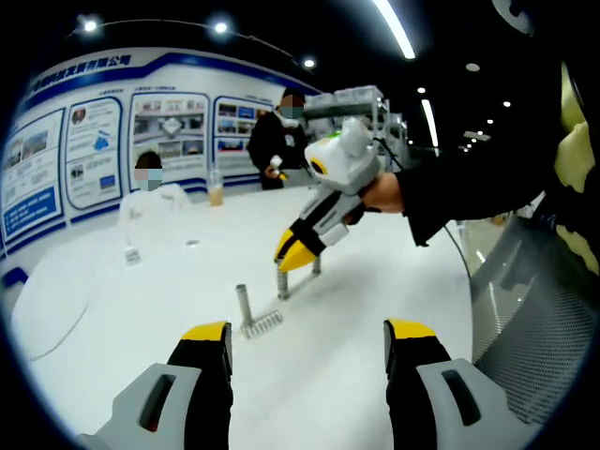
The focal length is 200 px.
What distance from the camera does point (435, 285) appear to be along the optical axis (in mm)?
284

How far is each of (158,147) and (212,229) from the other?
68.78 inches

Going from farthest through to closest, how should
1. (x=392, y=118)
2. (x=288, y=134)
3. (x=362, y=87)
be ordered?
(x=392, y=118) > (x=362, y=87) > (x=288, y=134)

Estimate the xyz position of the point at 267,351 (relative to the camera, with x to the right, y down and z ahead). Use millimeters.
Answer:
(-40, 131, 184)

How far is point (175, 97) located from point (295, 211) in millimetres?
2022

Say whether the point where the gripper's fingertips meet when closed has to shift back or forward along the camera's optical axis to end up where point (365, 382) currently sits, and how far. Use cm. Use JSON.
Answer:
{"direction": "forward", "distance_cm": 2.6}

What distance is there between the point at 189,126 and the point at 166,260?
80.30 inches

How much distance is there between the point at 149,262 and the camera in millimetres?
343

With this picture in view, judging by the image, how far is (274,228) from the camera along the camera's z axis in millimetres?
582

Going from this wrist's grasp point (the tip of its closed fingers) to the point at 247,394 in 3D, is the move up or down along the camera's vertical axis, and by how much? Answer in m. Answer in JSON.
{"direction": "down", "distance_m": 0.091}

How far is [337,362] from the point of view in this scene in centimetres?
16.9

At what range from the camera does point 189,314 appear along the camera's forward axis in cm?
22.3

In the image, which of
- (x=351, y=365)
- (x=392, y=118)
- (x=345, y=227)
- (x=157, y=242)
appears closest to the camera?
(x=351, y=365)

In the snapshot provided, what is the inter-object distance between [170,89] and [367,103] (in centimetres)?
230.1

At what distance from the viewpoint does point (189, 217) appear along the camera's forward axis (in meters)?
0.71

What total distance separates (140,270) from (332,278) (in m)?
0.40

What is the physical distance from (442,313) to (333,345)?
6.59 inches

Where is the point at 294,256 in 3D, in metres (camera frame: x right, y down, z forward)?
(-0.012, 0.032, 0.239)

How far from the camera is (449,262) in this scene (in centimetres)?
35.5

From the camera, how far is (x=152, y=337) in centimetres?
16.9

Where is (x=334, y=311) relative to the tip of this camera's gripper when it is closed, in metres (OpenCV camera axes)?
(0.036, 0.050, 0.132)

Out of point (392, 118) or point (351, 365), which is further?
point (392, 118)

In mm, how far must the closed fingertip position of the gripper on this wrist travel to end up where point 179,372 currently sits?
84

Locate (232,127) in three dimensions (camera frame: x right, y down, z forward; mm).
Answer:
(-901, -1283, 2118)

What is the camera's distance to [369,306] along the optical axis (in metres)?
0.26

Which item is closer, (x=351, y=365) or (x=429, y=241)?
(x=351, y=365)

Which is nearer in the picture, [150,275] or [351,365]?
[351,365]
